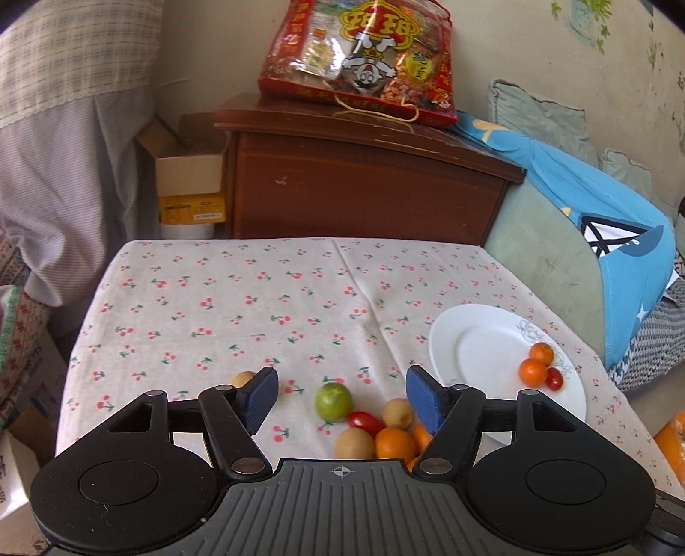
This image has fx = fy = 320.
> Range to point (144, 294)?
It's roughly 0.287 m from the lens.
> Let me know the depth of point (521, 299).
0.434 m or so.
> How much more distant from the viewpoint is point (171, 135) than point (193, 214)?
About 0.086 m further away.
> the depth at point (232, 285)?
About 0.329 m.
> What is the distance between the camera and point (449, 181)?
I'd estimate 0.452 m.
